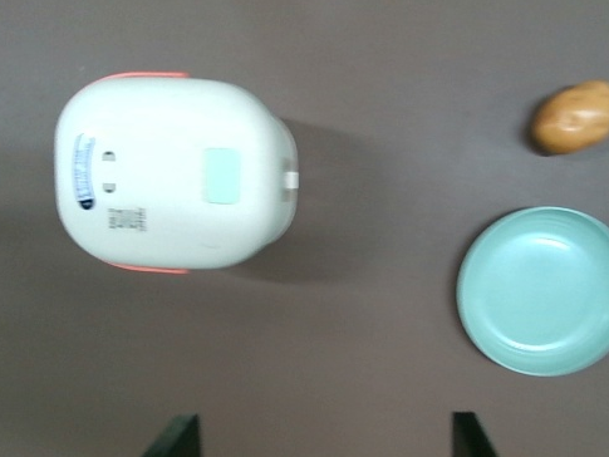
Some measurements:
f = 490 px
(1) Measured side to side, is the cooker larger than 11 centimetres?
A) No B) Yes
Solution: B
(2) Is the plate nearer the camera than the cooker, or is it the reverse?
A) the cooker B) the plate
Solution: A
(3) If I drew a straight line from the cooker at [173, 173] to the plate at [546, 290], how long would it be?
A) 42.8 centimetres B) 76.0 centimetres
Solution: A
